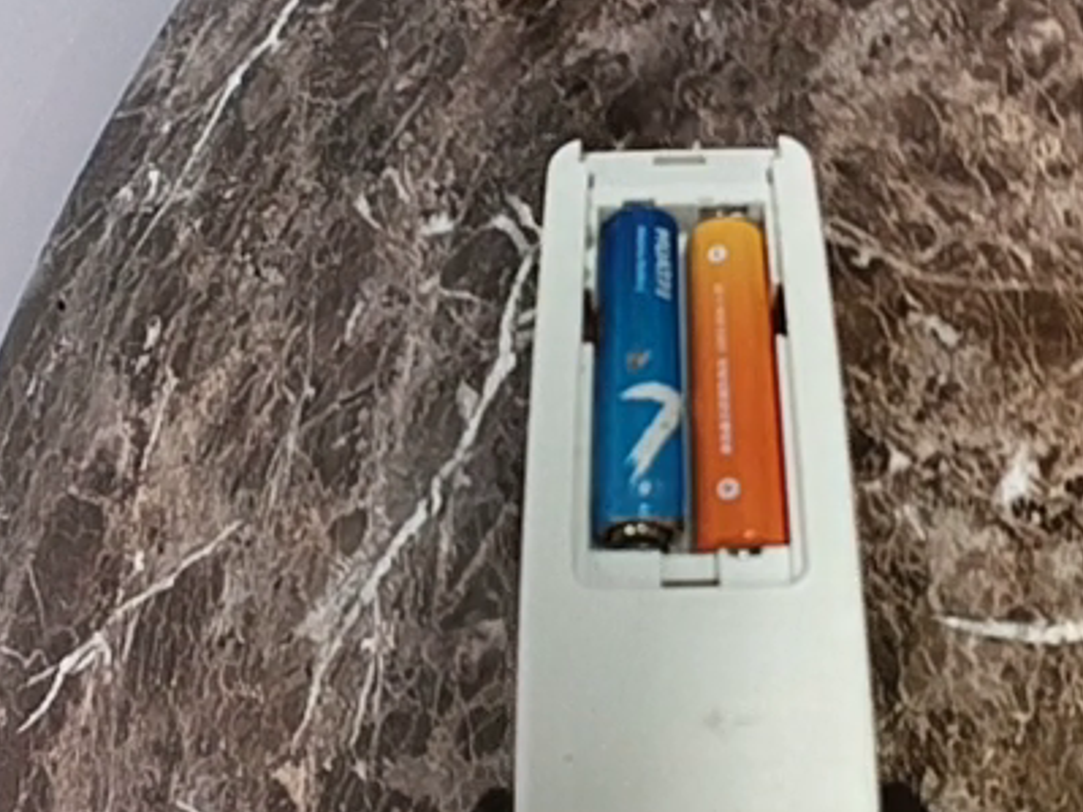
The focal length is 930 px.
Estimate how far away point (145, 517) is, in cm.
33.2
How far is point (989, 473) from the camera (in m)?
0.220
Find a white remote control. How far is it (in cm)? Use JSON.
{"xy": [690, 604], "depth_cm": 9.0}
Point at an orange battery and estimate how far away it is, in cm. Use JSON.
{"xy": [739, 381], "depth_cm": 10.4}
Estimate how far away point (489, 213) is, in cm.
32.3
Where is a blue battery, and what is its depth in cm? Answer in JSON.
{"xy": [641, 378], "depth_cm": 10.5}
